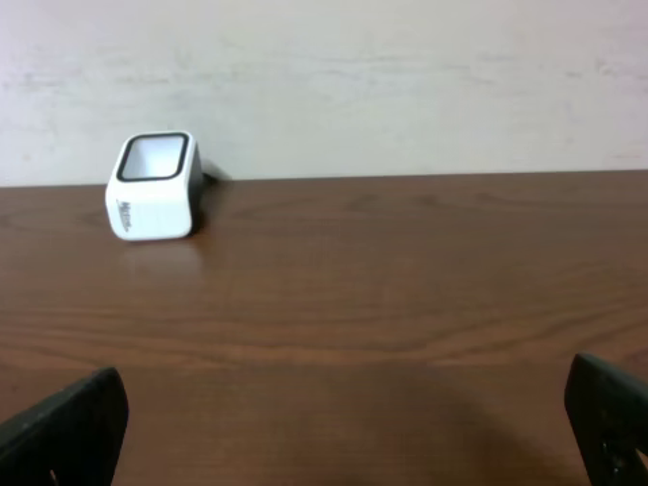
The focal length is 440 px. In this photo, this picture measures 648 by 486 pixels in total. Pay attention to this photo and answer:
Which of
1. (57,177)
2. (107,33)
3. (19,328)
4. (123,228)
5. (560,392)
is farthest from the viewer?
(57,177)

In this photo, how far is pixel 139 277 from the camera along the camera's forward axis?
0.427 meters

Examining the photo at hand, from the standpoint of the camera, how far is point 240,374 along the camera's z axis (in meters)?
0.317

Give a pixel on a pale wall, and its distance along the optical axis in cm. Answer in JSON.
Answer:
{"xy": [450, 68], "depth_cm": 52.9}

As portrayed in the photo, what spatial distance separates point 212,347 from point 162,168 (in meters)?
0.235

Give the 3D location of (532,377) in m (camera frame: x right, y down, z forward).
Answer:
(0.145, 0.094, 0.300)

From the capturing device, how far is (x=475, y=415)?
27.7 cm

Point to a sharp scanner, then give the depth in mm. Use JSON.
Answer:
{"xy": [157, 182], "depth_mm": 459}

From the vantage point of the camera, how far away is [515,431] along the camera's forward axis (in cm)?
26.5

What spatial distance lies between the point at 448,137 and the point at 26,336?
50.7 cm

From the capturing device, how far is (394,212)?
0.517 meters

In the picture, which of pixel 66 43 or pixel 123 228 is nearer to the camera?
pixel 123 228

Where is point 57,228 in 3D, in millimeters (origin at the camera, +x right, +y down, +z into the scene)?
(-311, -17, 518)

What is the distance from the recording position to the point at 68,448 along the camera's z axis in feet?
0.244

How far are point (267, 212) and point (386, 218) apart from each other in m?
0.143

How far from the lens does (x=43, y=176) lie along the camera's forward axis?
0.623 metres

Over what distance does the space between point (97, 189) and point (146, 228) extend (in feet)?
0.641

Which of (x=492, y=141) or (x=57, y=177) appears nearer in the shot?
(x=492, y=141)

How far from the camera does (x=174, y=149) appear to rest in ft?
1.644
